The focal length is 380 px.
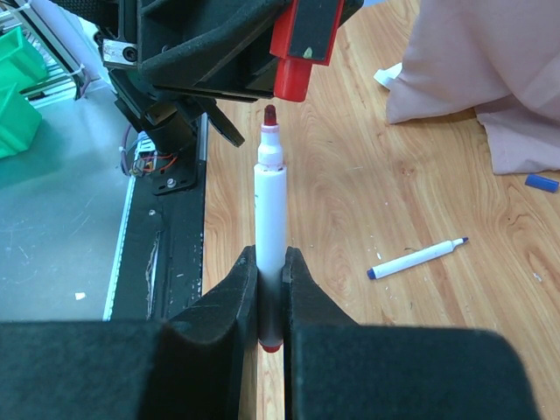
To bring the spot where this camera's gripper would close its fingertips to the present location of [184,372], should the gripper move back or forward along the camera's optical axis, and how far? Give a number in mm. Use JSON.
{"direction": "back", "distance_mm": 107}

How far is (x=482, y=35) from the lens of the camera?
0.370m

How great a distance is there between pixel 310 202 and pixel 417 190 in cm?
13.2

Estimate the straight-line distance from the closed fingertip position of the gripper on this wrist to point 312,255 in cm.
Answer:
29.2

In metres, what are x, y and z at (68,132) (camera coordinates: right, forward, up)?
(-0.409, 0.736, 0.150)

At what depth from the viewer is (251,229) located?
48.2cm

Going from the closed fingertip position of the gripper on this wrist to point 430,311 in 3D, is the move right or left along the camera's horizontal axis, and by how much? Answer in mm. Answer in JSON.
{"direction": "right", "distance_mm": 150}

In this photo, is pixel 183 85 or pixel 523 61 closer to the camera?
pixel 183 85

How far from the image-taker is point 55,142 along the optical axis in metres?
0.727

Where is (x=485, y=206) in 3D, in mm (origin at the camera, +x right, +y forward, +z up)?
(228, 410, 3)

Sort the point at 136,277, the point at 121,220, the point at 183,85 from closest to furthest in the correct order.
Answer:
the point at 183,85
the point at 136,277
the point at 121,220

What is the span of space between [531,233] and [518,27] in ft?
0.667

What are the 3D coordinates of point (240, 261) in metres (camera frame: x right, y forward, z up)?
(-0.013, 0.125, -0.017)

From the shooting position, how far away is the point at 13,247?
0.588 metres

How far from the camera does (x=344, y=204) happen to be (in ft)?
1.525

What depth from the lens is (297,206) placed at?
483 mm

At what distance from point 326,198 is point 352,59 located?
0.287m

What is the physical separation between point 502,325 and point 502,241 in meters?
0.090

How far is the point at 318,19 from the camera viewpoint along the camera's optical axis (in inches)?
3.53

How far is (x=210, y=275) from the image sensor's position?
0.460 meters

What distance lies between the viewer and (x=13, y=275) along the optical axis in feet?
1.813

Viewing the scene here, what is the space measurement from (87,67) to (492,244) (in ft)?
2.688

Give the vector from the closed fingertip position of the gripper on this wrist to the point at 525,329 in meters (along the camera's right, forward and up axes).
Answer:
(0.224, 0.183, -0.090)

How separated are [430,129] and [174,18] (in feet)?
1.419

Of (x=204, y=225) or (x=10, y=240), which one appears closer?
(x=204, y=225)

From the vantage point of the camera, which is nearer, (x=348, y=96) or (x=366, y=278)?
(x=366, y=278)

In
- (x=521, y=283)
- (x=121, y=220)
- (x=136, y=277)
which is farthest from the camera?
(x=121, y=220)
